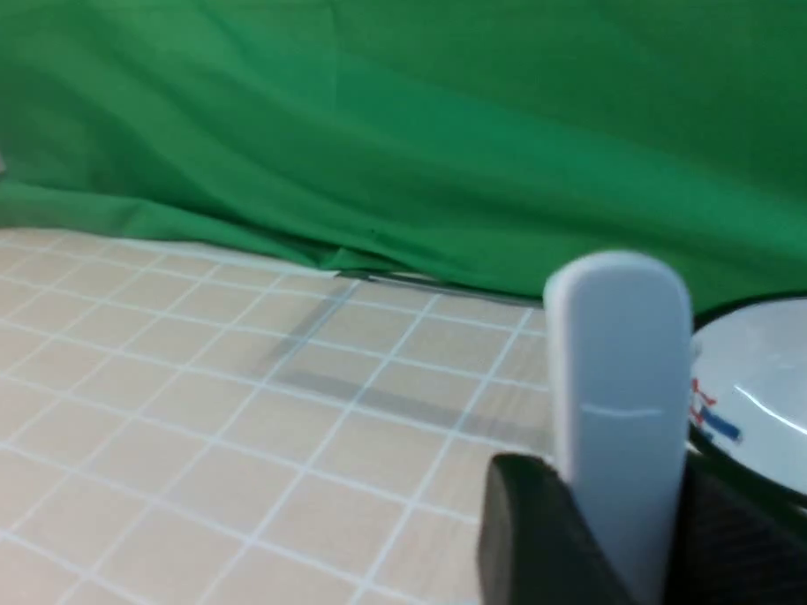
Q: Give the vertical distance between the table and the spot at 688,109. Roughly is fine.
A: It's 9 cm up.
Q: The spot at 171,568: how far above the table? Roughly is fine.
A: Its height is 0 cm.
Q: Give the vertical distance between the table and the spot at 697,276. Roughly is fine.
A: It's 2 cm up.
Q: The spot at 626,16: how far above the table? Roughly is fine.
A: It's 13 cm up.
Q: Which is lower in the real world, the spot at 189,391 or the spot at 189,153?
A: It's the spot at 189,391.
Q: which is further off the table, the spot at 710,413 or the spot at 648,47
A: It's the spot at 648,47.
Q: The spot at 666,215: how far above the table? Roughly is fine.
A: Its height is 5 cm.
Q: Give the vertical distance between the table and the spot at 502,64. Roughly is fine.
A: It's 11 cm up.
